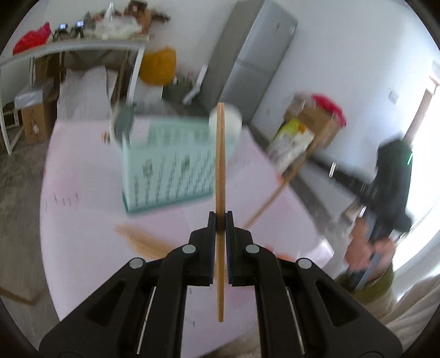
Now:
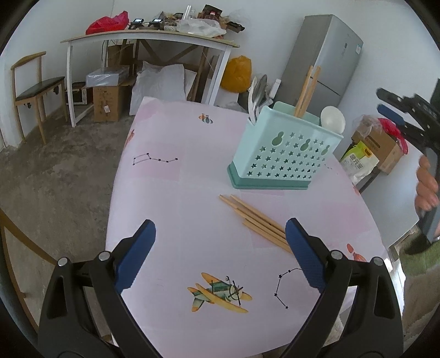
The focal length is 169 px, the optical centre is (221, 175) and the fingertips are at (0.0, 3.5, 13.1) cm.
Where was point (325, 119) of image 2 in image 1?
[213, 128]
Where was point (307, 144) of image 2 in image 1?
[188, 160]
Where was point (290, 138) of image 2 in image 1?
[163, 161]
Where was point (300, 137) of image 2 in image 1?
[175, 157]
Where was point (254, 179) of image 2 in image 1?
[143, 204]
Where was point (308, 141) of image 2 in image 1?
[188, 157]
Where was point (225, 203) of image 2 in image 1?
[118, 233]
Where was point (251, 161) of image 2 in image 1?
[131, 191]
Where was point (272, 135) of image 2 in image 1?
[140, 165]
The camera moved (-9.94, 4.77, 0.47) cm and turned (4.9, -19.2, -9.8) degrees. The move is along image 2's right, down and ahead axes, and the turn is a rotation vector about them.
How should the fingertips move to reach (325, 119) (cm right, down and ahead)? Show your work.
Match in image 1: (213, 128)
Lens distortion: too large to triangulate
Estimated depth: about 25.4 cm
Right of the camera: about 19.1 cm
Down from the camera: about -10.2 cm
From the fingertips = (right, down, depth) - fingertips = (19.1, -10.2, 25.4) - (0.0, 3.5, 13.1) = (19.1, -13.7, 12.3) cm
Between the fingers? no
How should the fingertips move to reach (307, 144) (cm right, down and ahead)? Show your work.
Match in image 1: (188, 160)
Lens distortion: too large to triangulate
Estimated depth: about 24.0 cm
Right of the camera: about 13.6 cm
Down from the camera: about -4.8 cm
From the fingertips = (right, down, depth) - fingertips = (13.6, -4.8, 24.0) - (0.0, 3.5, 13.1) = (13.6, -8.3, 10.9) cm
Between the fingers? no
